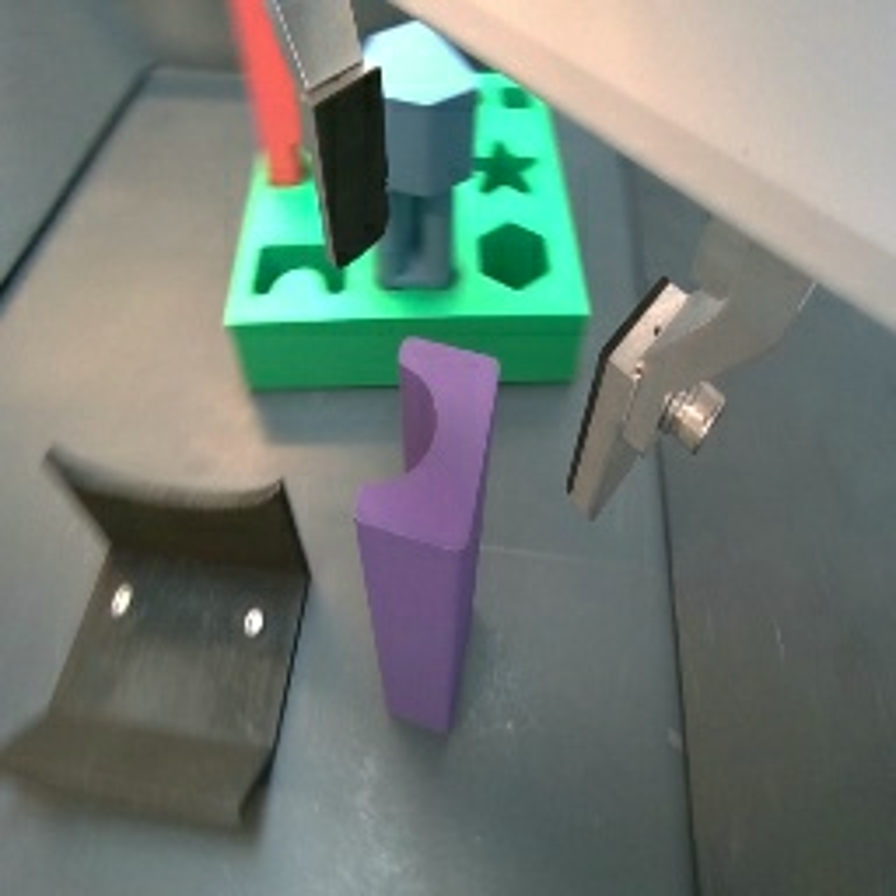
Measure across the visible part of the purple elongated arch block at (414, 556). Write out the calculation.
Actual span ≈ 15.1 cm
Edges: (397, 714), (438, 346)
Span in pixels = √((438 − 397)² + (714 − 346)²) = 370 px
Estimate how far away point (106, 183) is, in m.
0.486
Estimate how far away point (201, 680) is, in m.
0.284
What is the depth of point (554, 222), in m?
0.385
